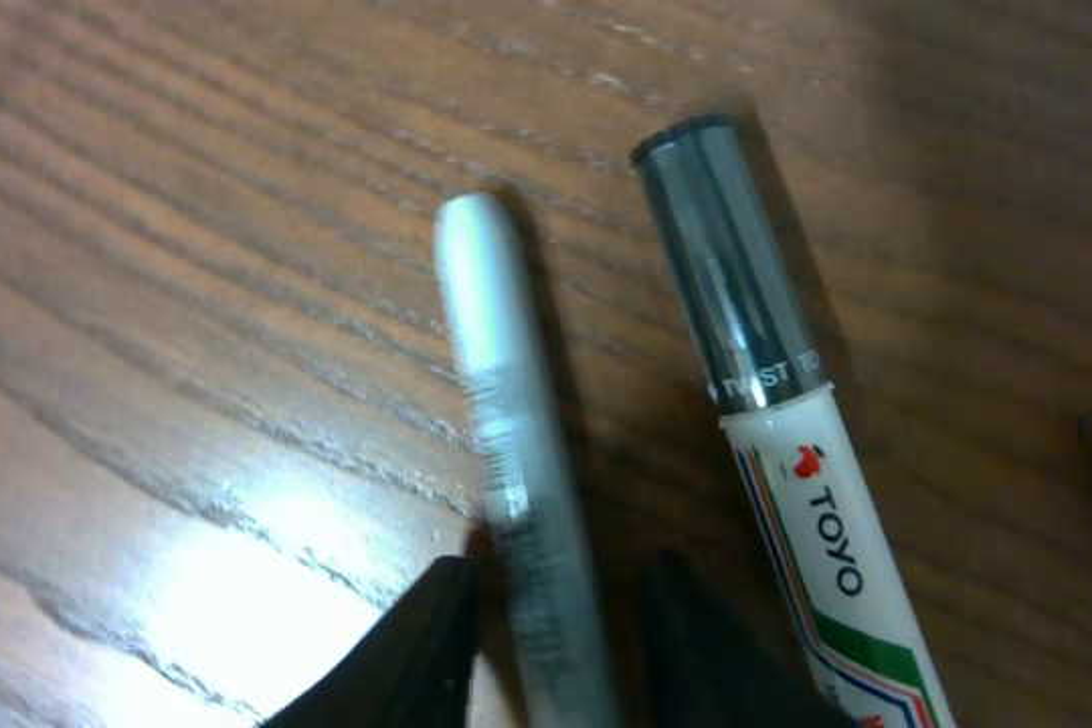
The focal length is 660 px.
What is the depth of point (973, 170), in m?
0.096
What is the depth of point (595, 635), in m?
0.091
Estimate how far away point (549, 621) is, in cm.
9.0
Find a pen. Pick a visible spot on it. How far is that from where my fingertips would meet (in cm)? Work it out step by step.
Where the fingertips would meet: at (552, 602), depth ~ 9.5 cm
Pen: at (769, 387), depth ~ 8.5 cm
Ahead = object depth - fingertip depth = 8.5 - 9.5 = -1.0 cm
Right of the fingertips ~ 2.8 cm
Down from the fingertips ~ -3.1 cm
Straight-line distance = sqrt(ahead**2 + right**2 + down**2) = sqrt((-1.0)**2 + 2.8**2 + (-3.1)**2) = 4.3 cm
